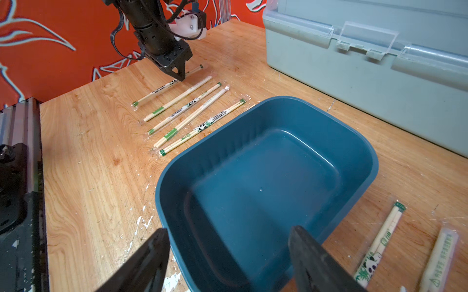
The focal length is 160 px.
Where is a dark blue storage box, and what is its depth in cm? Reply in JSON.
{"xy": [285, 168], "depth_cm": 25.7}
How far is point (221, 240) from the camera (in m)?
0.21
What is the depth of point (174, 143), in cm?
31.1
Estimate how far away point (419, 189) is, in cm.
22.3
